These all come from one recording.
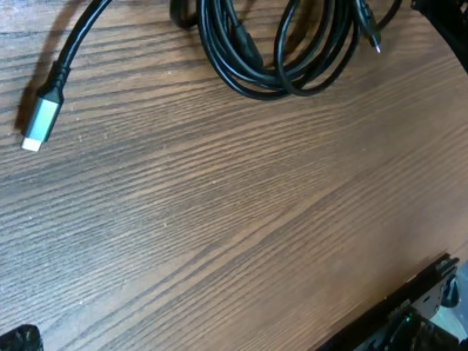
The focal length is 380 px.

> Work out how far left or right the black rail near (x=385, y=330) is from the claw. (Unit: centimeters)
Roughly 18.2 centimetres right for the black rail near (x=385, y=330).
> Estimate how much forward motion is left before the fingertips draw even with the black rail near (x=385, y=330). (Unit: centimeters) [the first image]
27.4 centimetres from the fingertips.
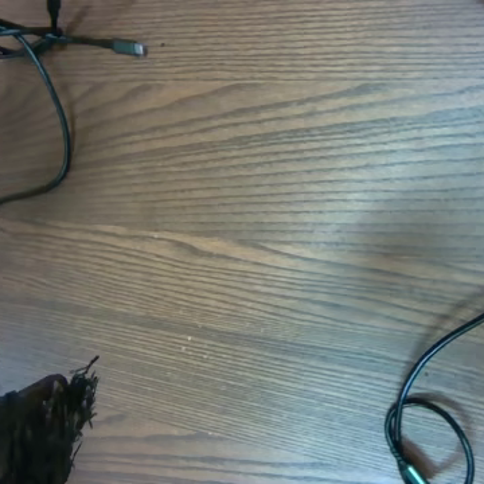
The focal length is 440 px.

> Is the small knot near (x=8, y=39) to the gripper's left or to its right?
For the small knot near (x=8, y=39), it's left.
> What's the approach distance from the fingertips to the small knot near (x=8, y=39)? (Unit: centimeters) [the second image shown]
I'd say 35.3 centimetres.
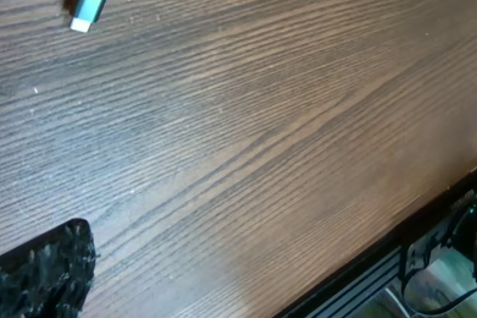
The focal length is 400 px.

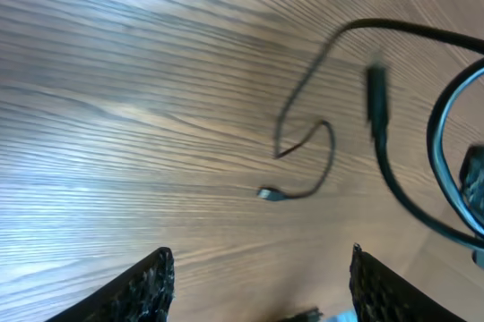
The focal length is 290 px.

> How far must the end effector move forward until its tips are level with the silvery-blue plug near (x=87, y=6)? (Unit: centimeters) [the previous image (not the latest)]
9.7 centimetres or so.
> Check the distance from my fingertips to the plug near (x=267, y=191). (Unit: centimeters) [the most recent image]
Around 29.0 centimetres to the plug near (x=267, y=191).
